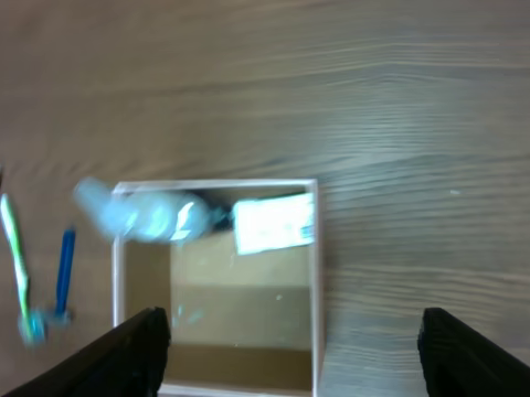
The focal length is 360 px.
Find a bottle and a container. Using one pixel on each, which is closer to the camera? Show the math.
Bottle: pixel (148, 216), depth ≈ 28.9 cm
Container: pixel (241, 301), depth ≈ 41.3 cm
Depths: 28.9 < 41.3
Answer: bottle
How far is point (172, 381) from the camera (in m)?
0.327
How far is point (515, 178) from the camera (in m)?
0.366
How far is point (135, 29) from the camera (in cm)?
44.9
